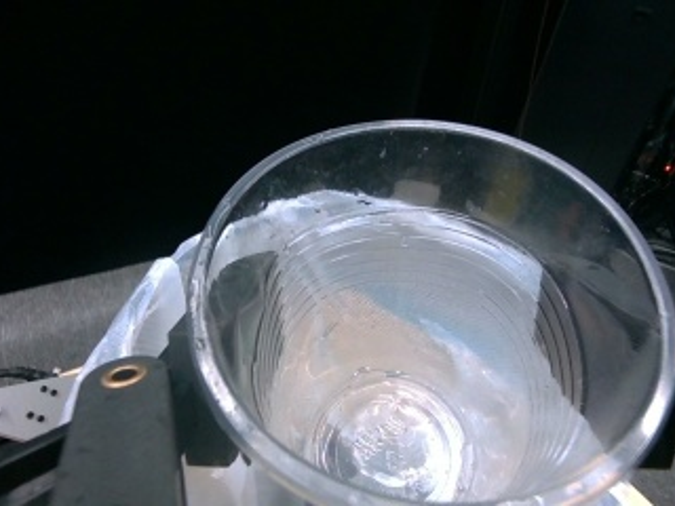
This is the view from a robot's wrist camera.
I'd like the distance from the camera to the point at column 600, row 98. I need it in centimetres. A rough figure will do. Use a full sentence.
The camera is separated from the point at column 600, row 98 by 142cm.
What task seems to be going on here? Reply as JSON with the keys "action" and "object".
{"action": "grasping or holding", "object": "clear plastic cup"}
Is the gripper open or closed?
It appears to be partly open, with the clear plastic cup at its jaws.
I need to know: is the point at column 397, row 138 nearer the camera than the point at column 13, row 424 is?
Yes.
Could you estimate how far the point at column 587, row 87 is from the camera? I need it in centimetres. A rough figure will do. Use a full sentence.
The distance between the camera and the point at column 587, row 87 comes out to 142cm.
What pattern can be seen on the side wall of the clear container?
Its side wall has a series of fine horizontal rings or ridges running around it.
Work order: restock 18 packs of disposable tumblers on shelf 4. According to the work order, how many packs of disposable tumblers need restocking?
18 packs
